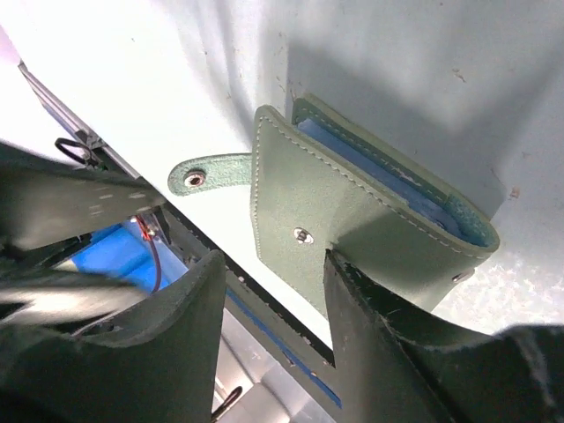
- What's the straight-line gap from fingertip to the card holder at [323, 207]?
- 3.4cm
